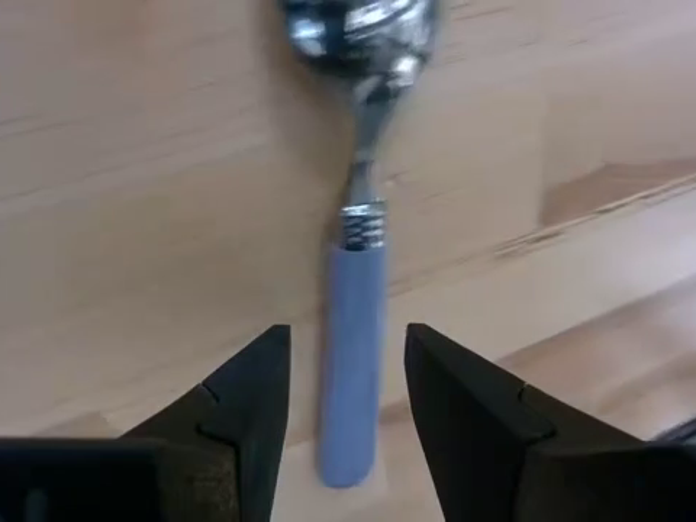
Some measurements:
How far back from the lens is point [67, 389], in centimeters? Round it.

About 10 cm.

Is the lavender handle seen at [351, 348] less than 20 cm away from where the picture was taken? Return a boolean.

True

Check the photo: how much farther is point [435, 239] than point [55, 329], in centimeters? Round it.

About 3 cm.

How far does point [22, 52] lie from the point of view of this shot, in centimeters? Round it.

About 7 cm.

